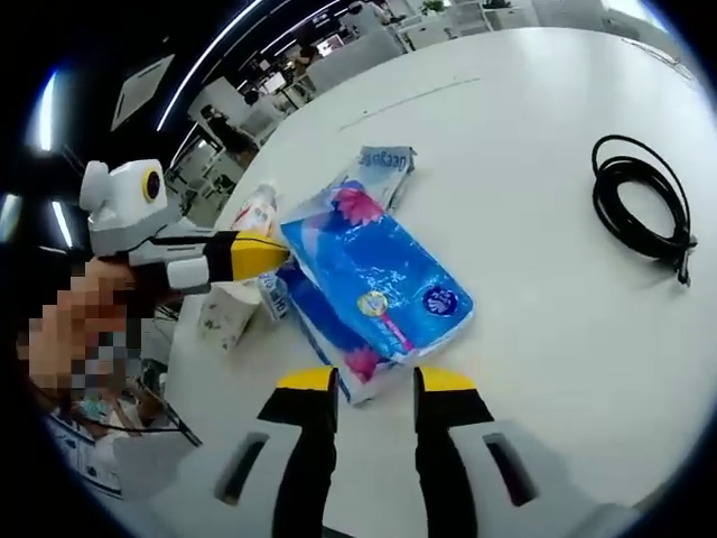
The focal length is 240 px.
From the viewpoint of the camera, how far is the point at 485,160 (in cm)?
19.2

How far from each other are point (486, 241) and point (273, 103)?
3.073 metres

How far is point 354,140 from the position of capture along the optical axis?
352 millimetres

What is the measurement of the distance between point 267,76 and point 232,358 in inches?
148.92

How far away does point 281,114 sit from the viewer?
7.517 ft

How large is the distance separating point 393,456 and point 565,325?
0.131 meters

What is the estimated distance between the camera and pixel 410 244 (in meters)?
0.156

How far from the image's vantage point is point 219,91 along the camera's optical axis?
3.515 metres

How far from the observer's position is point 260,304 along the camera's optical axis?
0.254 m

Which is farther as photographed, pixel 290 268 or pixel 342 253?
pixel 290 268

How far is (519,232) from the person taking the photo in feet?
0.473

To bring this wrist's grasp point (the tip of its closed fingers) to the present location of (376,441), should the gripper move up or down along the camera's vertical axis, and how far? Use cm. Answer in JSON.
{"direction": "down", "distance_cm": 6.0}

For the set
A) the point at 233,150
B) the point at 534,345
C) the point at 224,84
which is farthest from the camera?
the point at 224,84

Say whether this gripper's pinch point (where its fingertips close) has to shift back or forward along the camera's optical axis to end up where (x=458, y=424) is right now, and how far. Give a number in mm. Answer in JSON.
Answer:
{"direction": "back", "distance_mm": 68}

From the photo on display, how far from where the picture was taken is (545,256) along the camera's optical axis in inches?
4.96

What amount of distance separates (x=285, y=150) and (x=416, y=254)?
55.7 centimetres

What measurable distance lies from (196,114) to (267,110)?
374.7 centimetres

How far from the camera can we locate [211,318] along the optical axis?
205mm

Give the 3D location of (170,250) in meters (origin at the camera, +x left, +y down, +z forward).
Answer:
(0.142, -0.008, 0.123)

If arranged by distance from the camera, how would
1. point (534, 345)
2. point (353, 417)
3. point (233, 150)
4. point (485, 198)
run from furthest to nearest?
point (233, 150) > point (485, 198) > point (353, 417) > point (534, 345)

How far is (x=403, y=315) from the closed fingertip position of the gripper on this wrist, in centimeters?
2.7

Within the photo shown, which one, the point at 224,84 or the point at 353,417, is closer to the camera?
the point at 353,417

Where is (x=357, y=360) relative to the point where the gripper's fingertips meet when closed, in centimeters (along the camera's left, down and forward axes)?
(2.0, 1.1, 2.3)

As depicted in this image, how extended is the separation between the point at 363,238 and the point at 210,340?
0.666 feet

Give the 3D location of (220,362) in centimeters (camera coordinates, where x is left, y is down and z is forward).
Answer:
(19.9, 13.3, 24.7)

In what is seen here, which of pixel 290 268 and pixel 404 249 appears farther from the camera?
pixel 290 268

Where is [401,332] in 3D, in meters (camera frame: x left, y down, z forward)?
(-0.018, 0.040, 0.132)
